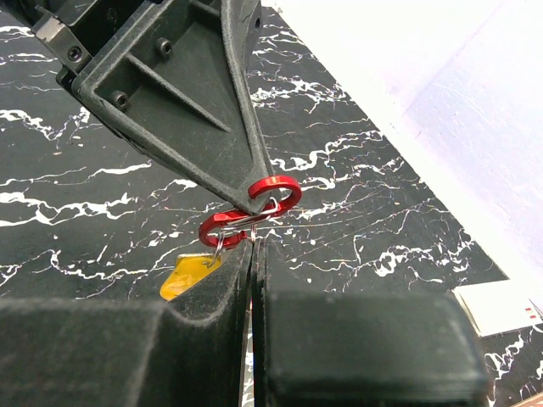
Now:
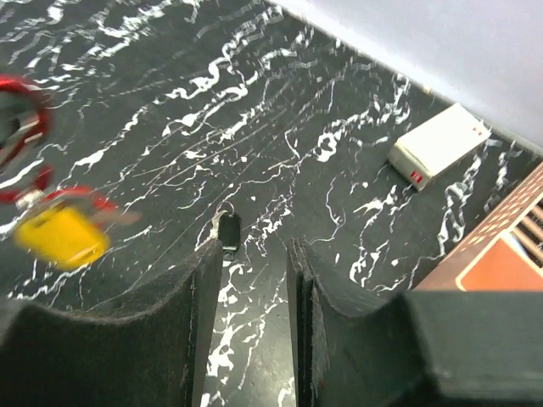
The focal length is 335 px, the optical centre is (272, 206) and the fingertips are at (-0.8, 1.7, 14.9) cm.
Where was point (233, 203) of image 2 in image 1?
[290, 277]
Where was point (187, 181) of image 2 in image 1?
[259, 238]
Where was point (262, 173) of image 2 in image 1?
[324, 261]
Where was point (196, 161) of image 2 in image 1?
[272, 225]
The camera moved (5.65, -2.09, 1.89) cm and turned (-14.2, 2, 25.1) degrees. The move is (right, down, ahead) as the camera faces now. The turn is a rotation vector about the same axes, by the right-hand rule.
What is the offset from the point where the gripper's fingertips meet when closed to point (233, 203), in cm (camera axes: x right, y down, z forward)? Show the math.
In image 1: (290, 277)
Lens distortion: small
Without the rotation = (290, 277) rotated by (14.2, -2, -25.1) degrees = (288, 184)
Shift in x = 288 - 233 = 55 px
Pixels from centre = 288 - 272 = 16 px
Depth = (focal length * move right - pixels from centre * move ahead) / shift = (335 * 5.65 - 16 * 1.89) / 55 = (1892.75 - 30.24) / 55 = 1862.51 / 55 = 33.9 cm
Right of the camera = (x - centre x) * depth / focal length = (233 - 272) * 33.9 / 335 = -3.9 cm
Down from the camera = (y - centre y) * depth / focal length = (203 - 206) * 33.9 / 335 = -0.3 cm
Offset = (right, down, depth) - fingertips = (-3.9, -0.3, 33.9) - (-0.8, 1.7, 14.9) = (-3.1, -2.0, 19.0) cm
Would the fingertips close on that exact spot? no
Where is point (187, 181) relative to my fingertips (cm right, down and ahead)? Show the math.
In image 1: (259, 238)
Lens distortion: small
Without the rotation = (259, 238) rotated by (14.2, -2, -25.1) degrees = (244, 162)
Shift in x = 244 - 187 = 57 px
Pixels from centre = 244 - 272 = -28 px
Depth = (focal length * move right - pixels from centre * move ahead) / shift = (335 * 5.65 - (-28) * 1.89) / 57 = (1892.75 - (-52.92)) / 57 = 1945.67 / 57 = 34.1 cm
Right of the camera = (x - centre x) * depth / focal length = (187 - 272) * 34.1 / 335 = -8.7 cm
Down from the camera = (y - centre y) * depth / focal length = (181 - 206) * 34.1 / 335 = -2.5 cm
Offset = (right, down, depth) - fingertips = (-8.7, -2.5, 34.1) - (-0.8, 1.7, 14.9) = (-7.9, -4.2, 19.2) cm
Would the fingertips close on that exact spot? no
